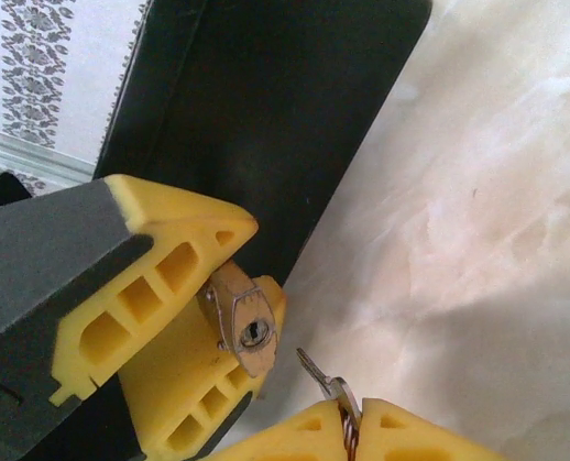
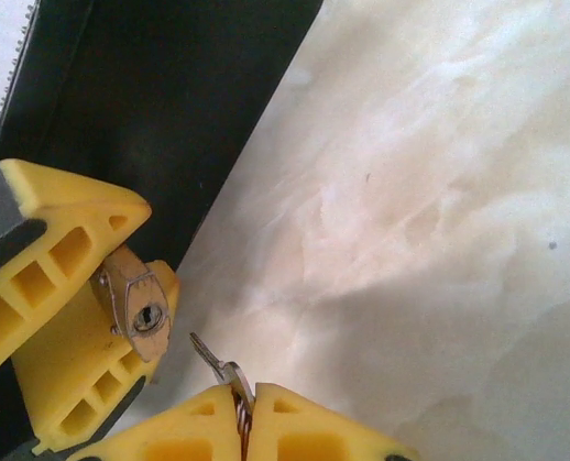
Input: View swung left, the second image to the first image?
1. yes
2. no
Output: 1
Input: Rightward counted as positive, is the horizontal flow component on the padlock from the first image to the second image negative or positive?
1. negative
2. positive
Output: 1
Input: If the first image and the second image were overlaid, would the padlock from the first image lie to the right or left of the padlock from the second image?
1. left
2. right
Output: 2
